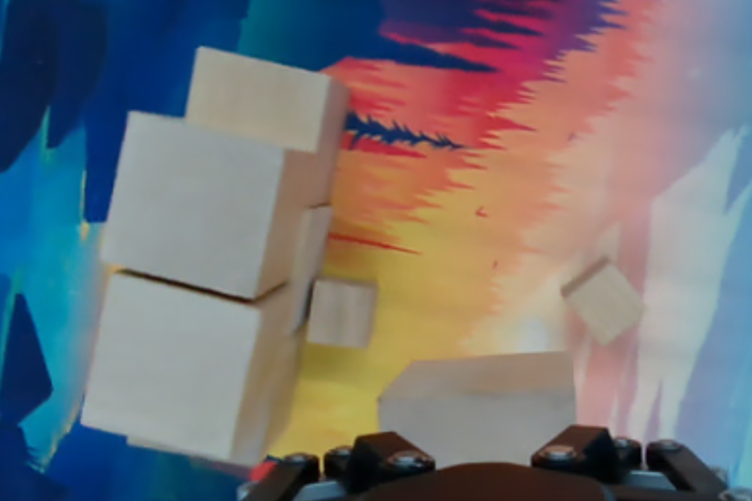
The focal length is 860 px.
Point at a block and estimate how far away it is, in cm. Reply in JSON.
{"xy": [194, 371], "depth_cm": 33.1}
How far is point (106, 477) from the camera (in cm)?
45.6
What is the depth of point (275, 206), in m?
0.332
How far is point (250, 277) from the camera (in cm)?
33.1
